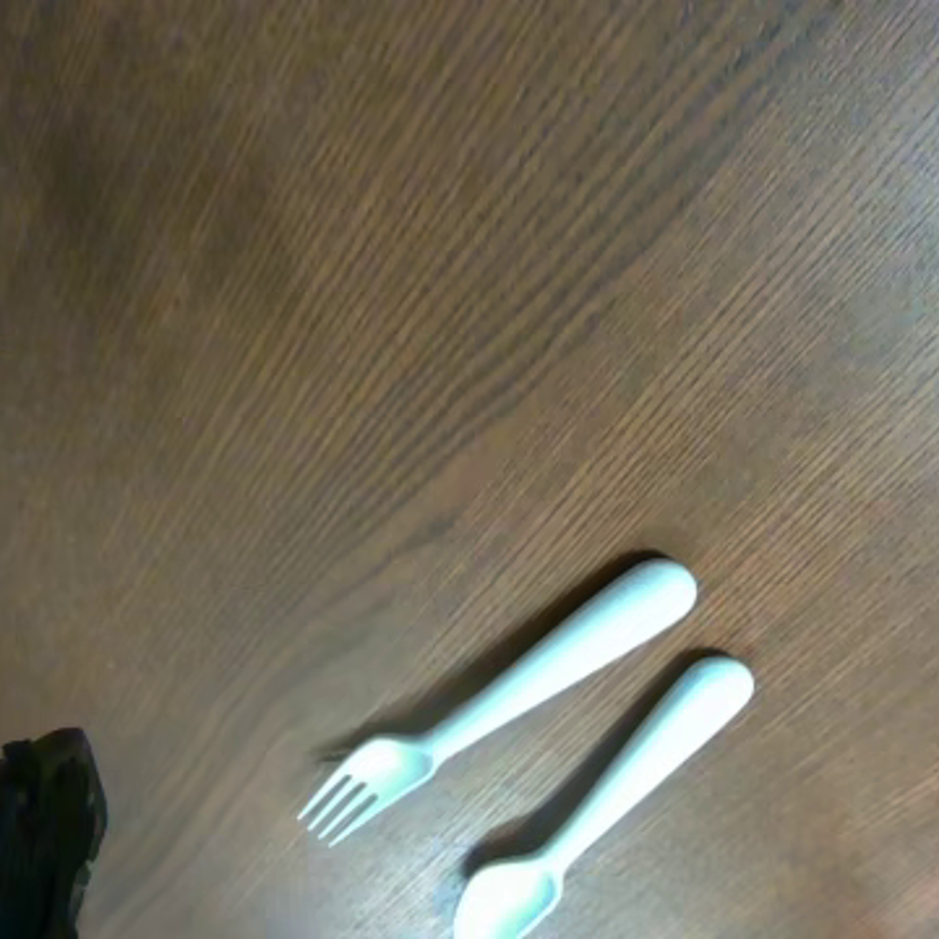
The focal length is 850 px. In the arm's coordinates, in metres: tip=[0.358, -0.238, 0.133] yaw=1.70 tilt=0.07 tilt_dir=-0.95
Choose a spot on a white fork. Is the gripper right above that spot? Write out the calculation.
White fork: pixel (648, 601)
Going straight down, the gripper lands at: (543, 361)
Offset right in the picture: about 0.031 m
Offset up in the picture: about -0.070 m
Picture right, in the arm's axes = (cos(yaw), sin(yaw)) = (cos(1.70), sin(1.70)) = (-0.129, 0.992)
Picture up, in the arm's axes = (-sin(yaw), cos(yaw)) = (-0.992, -0.129)
Move = offset right * picture right + offset up * picture up = 0.031 * (-0.129, 0.992) + (-0.070) * (-0.992, -0.129) = (0.065, 0.040) m
Target = tip + move = (0.358, -0.238) + (0.065, 0.040) = (0.423, -0.198) m
Distance to move = sqrt(0.065^2 + 0.040^2) = 0.076 m
Lined up (within 0.02 m)? 0.076 >= 0.02, so no
